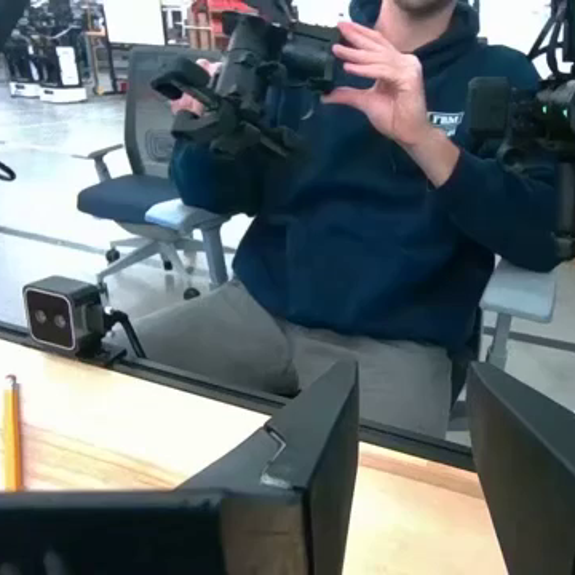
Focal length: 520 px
Question: For a straight-on approach to the yellow marker, what lateral and vertical repositioning does the gripper need first?
[A] left by 26 centimetres / up by 14 centimetres [B] left by 26 centimetres / down by 14 centimetres [C] right by 26 centimetres / up by 14 centimetres [D] right by 26 centimetres / down by 14 centimetres
Answer: [B] left by 26 centimetres / down by 14 centimetres

Question: How much more forward travel do the fingers need to be level with the yellow marker?
[A] 22 centimetres [B] 94 centimetres [C] 46 centimetres [D] 194 centimetres
Answer: [A] 22 centimetres

